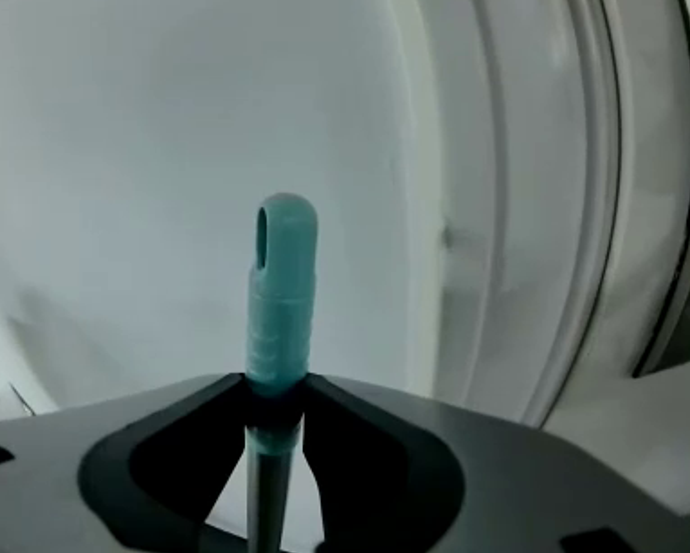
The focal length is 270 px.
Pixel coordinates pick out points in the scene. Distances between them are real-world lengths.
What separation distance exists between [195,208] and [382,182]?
0.359ft

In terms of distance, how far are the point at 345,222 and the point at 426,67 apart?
79mm

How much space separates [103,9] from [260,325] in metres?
0.224

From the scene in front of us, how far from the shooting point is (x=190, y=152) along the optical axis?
12.6 cm

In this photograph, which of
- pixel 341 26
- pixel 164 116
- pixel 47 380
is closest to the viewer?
pixel 341 26

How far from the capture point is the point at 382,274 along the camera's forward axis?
148 mm

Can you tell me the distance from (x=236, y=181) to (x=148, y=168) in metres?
0.067

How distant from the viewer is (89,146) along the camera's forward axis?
0.128m

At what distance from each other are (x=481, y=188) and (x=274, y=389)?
0.361ft

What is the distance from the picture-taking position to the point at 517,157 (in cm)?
9.5

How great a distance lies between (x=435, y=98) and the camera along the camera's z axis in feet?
0.286

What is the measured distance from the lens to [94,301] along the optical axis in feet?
0.683

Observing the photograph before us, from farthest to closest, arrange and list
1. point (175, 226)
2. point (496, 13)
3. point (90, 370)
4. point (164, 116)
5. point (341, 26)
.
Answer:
1. point (90, 370)
2. point (175, 226)
3. point (164, 116)
4. point (341, 26)
5. point (496, 13)

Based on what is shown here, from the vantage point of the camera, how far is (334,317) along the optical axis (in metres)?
0.166

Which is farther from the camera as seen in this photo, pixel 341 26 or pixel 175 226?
pixel 175 226

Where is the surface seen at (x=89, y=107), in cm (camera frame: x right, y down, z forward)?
(-17.6, -11.6, 11.3)

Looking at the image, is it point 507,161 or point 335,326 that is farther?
point 335,326

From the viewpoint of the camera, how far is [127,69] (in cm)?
10.1

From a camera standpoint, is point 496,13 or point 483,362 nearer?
point 496,13

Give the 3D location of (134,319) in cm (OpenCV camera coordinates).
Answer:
(-19.0, 4.7, 20.5)

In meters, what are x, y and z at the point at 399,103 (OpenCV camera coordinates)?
(0.027, -0.074, 0.106)

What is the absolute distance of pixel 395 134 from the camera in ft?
0.372

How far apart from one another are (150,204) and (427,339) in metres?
0.191
